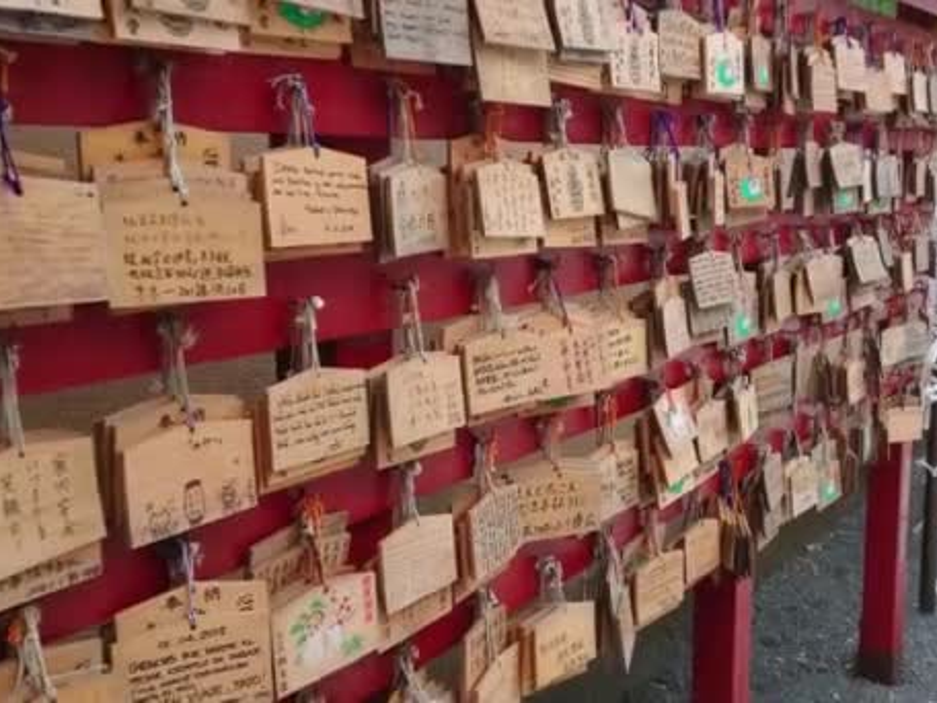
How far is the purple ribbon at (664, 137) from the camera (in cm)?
166.6
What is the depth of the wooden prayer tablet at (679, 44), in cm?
160.4
